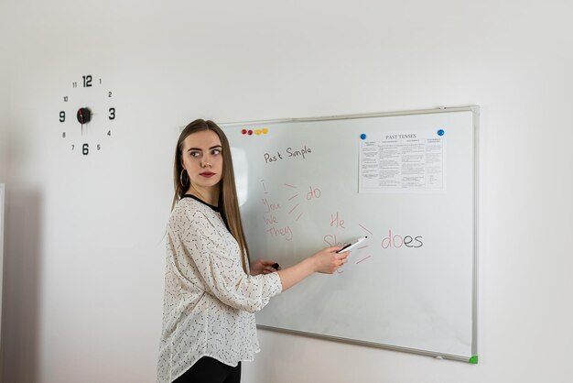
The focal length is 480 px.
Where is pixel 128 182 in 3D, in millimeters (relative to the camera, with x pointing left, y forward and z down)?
(751, 2277, -41)

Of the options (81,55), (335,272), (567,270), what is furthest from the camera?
(81,55)

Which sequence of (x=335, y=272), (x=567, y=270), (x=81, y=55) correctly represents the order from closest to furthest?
1. (x=567, y=270)
2. (x=335, y=272)
3. (x=81, y=55)

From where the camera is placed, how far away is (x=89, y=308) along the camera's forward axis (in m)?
2.42

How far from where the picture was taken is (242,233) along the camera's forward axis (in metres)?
1.73

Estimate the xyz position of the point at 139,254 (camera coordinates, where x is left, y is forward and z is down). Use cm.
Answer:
(69, 225, 29)

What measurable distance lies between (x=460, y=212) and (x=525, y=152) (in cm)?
27

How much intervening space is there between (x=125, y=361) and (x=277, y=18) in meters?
1.72

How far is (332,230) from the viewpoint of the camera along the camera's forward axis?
1768 mm

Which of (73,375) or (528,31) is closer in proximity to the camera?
(528,31)

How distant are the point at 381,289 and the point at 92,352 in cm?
157

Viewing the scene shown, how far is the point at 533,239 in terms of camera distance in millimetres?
1471

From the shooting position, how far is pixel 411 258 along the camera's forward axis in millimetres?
1629

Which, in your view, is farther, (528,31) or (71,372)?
(71,372)

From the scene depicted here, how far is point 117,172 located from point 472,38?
1.66m

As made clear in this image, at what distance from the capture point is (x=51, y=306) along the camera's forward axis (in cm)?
255

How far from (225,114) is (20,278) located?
1.59 metres

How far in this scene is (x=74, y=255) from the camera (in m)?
2.46

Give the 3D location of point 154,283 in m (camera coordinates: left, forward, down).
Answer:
(0.61, 2.20, 0.42)

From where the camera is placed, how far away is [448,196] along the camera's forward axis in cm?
157

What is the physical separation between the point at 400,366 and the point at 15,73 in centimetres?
251

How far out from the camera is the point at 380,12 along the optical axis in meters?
1.70

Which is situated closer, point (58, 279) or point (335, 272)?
point (335, 272)
